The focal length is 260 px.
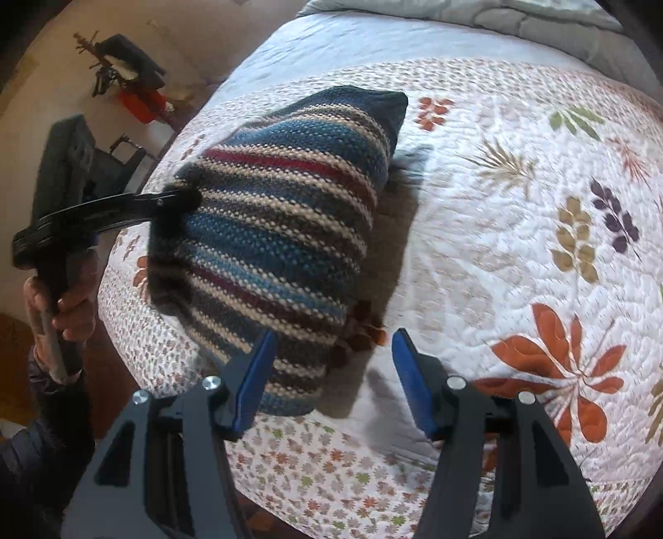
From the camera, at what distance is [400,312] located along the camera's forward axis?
204mm

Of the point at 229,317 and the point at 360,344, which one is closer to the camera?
the point at 229,317

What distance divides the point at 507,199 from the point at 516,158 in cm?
6.4

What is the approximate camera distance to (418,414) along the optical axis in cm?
7.8

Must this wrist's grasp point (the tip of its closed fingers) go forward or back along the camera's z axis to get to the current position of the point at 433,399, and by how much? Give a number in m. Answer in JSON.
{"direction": "back", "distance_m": 0.057}

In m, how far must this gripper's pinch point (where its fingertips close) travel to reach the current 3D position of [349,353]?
0.09

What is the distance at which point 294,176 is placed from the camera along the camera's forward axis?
15.7 centimetres

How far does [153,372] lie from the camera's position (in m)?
0.31

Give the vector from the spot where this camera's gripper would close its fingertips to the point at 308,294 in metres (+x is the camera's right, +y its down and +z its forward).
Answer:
(-0.017, -0.025, 0.027)

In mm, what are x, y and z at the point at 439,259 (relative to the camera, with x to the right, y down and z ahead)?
(88, -14, 203)

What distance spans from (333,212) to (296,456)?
21.6cm

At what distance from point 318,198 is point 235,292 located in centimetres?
8.1

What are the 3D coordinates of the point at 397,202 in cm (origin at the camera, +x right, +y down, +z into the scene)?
(6.2, -7.2, 23.9)

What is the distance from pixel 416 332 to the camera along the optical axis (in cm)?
19.3

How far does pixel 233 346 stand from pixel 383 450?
14.6 centimetres

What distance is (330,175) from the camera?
15.4 centimetres

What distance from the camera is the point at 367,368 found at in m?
0.20

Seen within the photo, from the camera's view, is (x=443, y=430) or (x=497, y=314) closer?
(x=443, y=430)

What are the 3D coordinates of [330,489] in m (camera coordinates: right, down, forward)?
(-0.004, 0.193, 0.173)

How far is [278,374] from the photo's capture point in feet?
0.51

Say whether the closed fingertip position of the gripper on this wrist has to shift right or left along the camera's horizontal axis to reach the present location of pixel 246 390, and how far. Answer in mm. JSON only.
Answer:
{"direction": "left", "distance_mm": 31}

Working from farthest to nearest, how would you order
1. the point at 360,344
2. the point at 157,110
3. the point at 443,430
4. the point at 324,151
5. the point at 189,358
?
the point at 157,110 → the point at 189,358 → the point at 360,344 → the point at 324,151 → the point at 443,430

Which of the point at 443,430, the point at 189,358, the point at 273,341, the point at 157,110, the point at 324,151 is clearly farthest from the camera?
the point at 157,110

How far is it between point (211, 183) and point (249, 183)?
0.04 meters

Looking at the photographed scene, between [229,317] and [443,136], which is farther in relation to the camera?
[443,136]

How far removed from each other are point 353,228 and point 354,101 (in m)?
0.10

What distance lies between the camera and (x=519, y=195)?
18.7 cm
